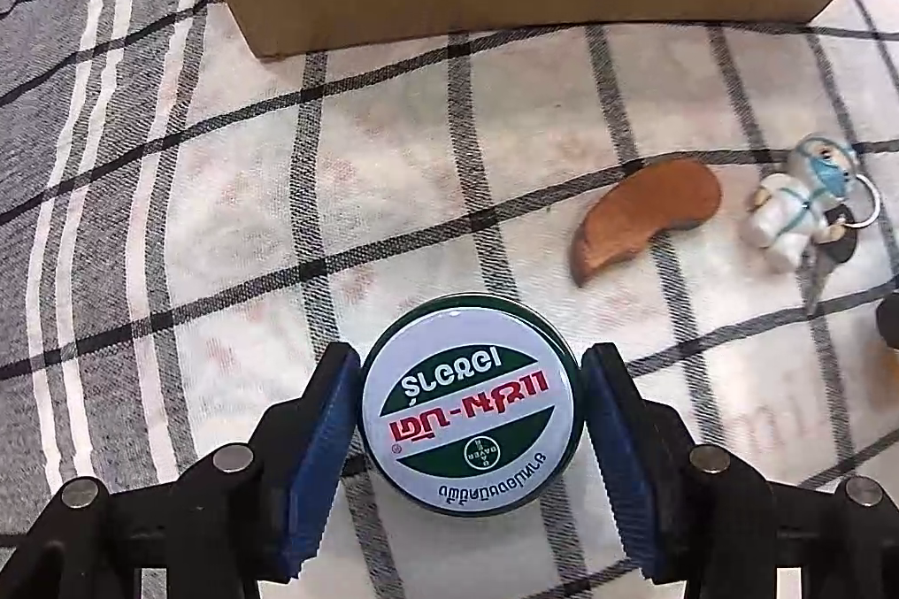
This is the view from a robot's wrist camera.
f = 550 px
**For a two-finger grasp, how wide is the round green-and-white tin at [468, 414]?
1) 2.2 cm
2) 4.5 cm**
2

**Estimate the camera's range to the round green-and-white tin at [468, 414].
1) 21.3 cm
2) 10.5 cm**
2

